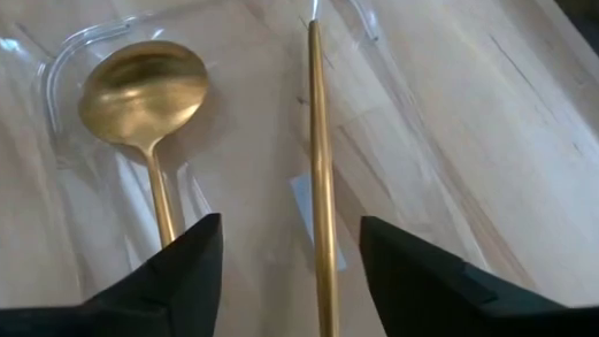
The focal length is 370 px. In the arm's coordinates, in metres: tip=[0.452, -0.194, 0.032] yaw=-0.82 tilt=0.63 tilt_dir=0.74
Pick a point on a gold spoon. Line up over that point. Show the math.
Gold spoon: pixel (145, 92)
Spot straight below the gripper: (293, 236)
Gap right in the picture ≈ -0.056 m
Gap up in the picture ≈ 0.053 m
Picture right, in the arm's axes = (cos(yaw), sin(yaw)) = (cos(-0.82), sin(-0.82)) = (0.682, -0.731)
Picture up, in the arm's axes = (-sin(yaw), cos(yaw)) = (0.731, 0.682)
Move = gap right · picture right + gap up · picture up = -0.056 · (0.682, -0.731) + 0.053 · (0.731, 0.682) = (0.001, 0.077) m
New position = tip + move = (0.452, -0.194) + (0.001, 0.077) = (0.453, -0.117) m
Length of the move = √(0.001² + 0.077²) = 0.077 m
Lined up to begin with (within 0.02 m)? 0.077 ≥ 0.02, so no
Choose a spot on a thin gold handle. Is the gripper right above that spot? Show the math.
Thin gold handle: pixel (162, 209)
Spot straight below the gripper: (293, 236)
Gap right in the picture ≈ -0.049 m
Gap up in the picture ≈ 0.009 m
Picture right, in the arm's axes = (cos(yaw), sin(yaw)) = (cos(-0.82), sin(-0.82)) = (0.682, -0.731)
Picture up, in the arm's axes = (-sin(yaw), cos(yaw)) = (0.731, 0.682)
Move = gap right · picture right + gap up · picture up = -0.049 · (0.682, -0.731) + 0.009 · (0.731, 0.682) = (-0.027, 0.042) m
New position = tip + move = (0.452, -0.194) + (-0.027, 0.042) = (0.425, -0.152) m
Length of the move = √((-0.027)² + 0.042²) = 0.050 m
Lined up (within 0.02 m)? 0.050 ≥ 0.02, so no
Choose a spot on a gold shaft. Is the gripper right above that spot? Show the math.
Gold shaft: pixel (323, 204)
Spot straight below the gripper: (293, 236)
Gap right in the picture ≈ 0.012 m
Gap up in the picture ≈ 0.012 m
Picture right, in the arm's axes = (cos(yaw), sin(yaw)) = (cos(-0.82), sin(-0.82)) = (0.682, -0.731)
Picture up, in the arm's axes = (-sin(yaw), cos(yaw)) = (0.731, 0.682)
Move = gap right · picture right + gap up · picture up = 0.012 · (0.682, -0.731) + 0.012 · (0.731, 0.682) = (0.017, -0.001) m
New position = tip + move = (0.452, -0.194) + (0.017, -0.001) = (0.469, -0.195) m
Length of the move = √(0.017² + (-0.001)²) = 0.017 m
Lined up (within 0.02 m)? 0.017 < 0.02, so yes
